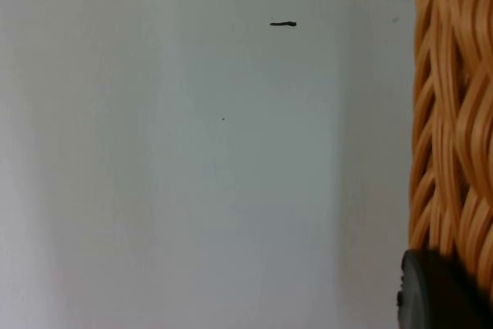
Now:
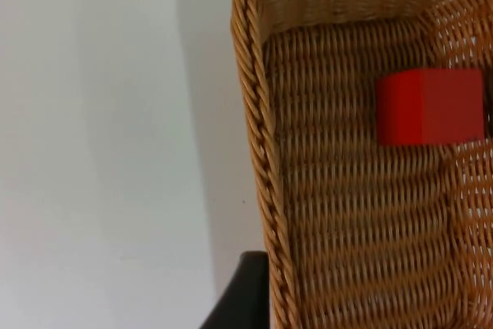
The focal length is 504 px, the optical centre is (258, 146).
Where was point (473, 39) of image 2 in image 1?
out of view
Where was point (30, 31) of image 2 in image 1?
out of view
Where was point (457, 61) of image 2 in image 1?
out of view
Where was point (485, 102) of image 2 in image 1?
out of view
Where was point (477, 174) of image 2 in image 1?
out of view
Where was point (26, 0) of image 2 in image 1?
out of view
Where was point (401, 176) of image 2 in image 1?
out of view
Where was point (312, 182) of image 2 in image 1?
out of view
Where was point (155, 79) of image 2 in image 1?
out of view
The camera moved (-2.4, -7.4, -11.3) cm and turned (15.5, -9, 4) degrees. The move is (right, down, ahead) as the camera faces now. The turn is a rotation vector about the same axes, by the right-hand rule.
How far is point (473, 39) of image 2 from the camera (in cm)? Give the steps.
In image 1: out of view, so can't triangulate
Depth ≈ 35.7 cm
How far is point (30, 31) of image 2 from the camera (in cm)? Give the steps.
In image 1: out of view, so can't triangulate
Depth ≈ 32.4 cm
